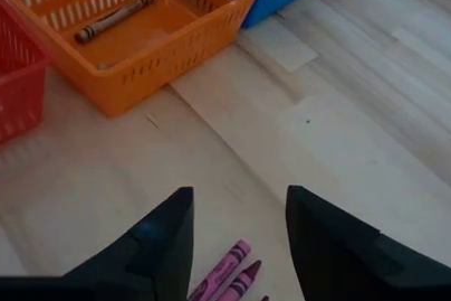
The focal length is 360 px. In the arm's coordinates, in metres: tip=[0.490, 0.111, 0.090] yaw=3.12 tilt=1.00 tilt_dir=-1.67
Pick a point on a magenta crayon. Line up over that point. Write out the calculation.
Magenta crayon: at (234, 291)
Where the gripper would land: (204, 282)
Offset right in the image: about 0.016 m
Offset up in the image: about -0.004 m
Image right, in the arm's axes = (cos(yaw), sin(yaw)) = (cos(3.12), sin(3.12)) = (-1.000, 0.022)
Image up, in the arm's axes = (-sin(yaw), cos(yaw)) = (-0.022, -1.000)
Move = offset right * image right + offset up * image up = 0.016 * (-1.000, 0.022) + (-0.004) * (-0.022, -1.000) = (-0.016, 0.004) m
New position = tip + move = (0.490, 0.111) + (-0.016, 0.004) = (0.474, 0.115) m
Length of the move = sqrt((-0.016)^2 + 0.004^2) = 0.016 m
Lined up to begin with (within 0.02 m)? 0.016 < 0.02, so yes
